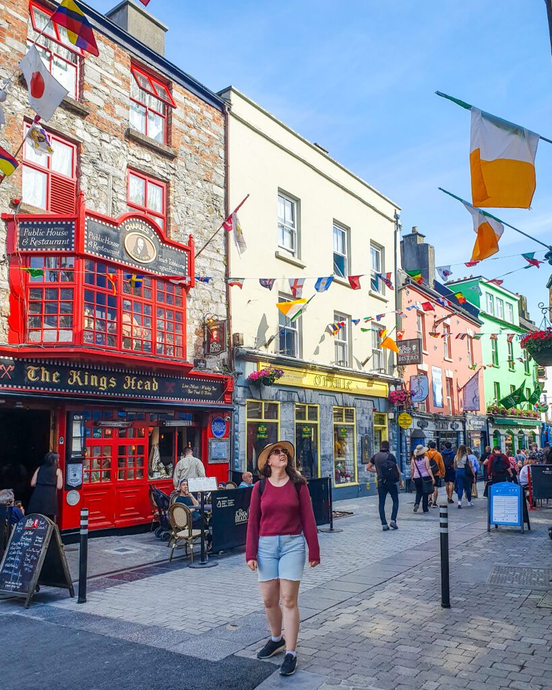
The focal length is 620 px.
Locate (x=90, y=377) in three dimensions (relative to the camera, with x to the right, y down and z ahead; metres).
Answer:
(-3.63, 0.64, 12.06)

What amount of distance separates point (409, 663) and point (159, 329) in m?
9.87

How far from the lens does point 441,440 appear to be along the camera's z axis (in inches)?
1122

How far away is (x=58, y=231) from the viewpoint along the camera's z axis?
11.8 metres

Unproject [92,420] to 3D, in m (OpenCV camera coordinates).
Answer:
(-3.75, 1.55, 12.59)

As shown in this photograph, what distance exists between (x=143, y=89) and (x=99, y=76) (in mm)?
1427

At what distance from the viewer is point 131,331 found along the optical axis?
13.0m

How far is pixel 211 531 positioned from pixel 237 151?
11.0 metres

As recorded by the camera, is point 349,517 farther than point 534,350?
Yes

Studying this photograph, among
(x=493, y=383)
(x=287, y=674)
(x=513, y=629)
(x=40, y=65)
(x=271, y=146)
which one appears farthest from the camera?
(x=493, y=383)

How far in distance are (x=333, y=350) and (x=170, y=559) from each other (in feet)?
38.1

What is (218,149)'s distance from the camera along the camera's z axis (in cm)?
1667

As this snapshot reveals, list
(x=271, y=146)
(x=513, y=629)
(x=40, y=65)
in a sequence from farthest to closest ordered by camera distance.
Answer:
(x=271, y=146) > (x=40, y=65) > (x=513, y=629)

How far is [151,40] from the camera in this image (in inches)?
627

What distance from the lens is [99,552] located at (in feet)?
35.5

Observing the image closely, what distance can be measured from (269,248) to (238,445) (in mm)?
5831

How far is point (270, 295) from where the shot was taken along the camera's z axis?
17.7 meters

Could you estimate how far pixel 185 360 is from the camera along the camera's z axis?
1413cm

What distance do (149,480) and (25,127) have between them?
7689mm

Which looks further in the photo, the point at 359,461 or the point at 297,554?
the point at 359,461

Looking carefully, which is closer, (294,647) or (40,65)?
(294,647)

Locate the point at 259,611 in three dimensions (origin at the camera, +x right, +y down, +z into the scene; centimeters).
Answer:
(-19, 295, 682)

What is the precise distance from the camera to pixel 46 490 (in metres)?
10.2
